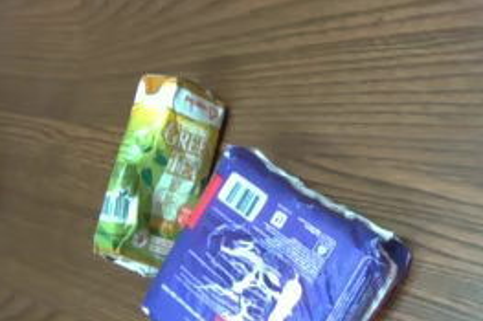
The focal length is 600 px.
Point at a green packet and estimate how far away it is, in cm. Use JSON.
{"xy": [158, 177], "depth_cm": 41.7}
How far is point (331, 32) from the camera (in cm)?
42.3
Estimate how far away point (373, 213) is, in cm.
37.9
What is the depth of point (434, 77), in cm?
37.7
